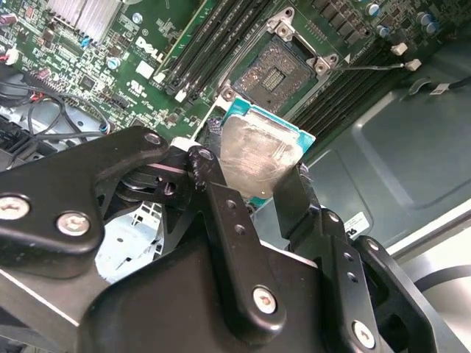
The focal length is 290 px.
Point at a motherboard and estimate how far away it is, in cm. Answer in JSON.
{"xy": [163, 65], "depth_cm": 23.1}
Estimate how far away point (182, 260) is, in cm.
7.0
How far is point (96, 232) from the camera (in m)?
0.062
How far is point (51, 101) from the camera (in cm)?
29.0
